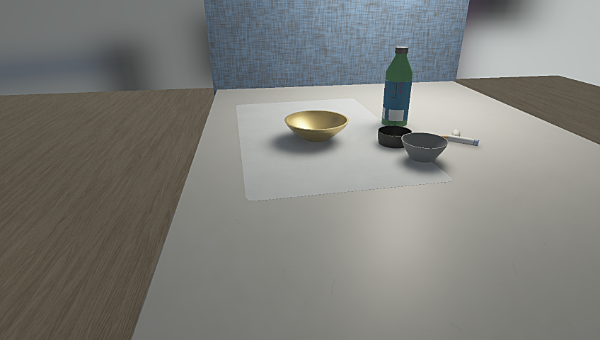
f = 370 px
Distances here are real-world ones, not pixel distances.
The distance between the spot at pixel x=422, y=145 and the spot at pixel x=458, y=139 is 10.3 cm.
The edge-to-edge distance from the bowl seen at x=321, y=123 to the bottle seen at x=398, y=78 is 12.2 cm.
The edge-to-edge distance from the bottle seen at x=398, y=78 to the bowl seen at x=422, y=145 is 14.5 cm.
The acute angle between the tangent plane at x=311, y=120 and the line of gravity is 46°.
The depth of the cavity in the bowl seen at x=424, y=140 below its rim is 3.3 cm.
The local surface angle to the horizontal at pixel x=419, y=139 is 62°.
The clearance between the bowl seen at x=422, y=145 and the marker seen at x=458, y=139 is 8.1 cm.
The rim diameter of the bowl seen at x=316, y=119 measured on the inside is 13.5 cm.
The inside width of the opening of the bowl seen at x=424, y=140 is 8.5 cm.
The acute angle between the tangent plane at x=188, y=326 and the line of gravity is 90°.
